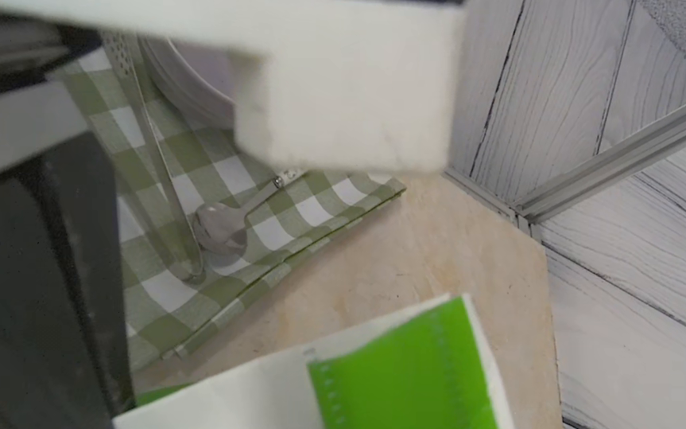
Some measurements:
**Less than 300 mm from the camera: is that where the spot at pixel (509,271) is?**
No

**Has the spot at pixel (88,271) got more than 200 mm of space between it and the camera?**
No

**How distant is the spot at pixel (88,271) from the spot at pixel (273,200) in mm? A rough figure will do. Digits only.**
304

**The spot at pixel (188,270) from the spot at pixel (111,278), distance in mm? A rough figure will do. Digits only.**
237

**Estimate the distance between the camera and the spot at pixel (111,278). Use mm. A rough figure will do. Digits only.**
114

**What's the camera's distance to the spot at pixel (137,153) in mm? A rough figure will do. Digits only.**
361

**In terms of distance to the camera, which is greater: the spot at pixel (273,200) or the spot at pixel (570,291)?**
spot at pixel (570,291)

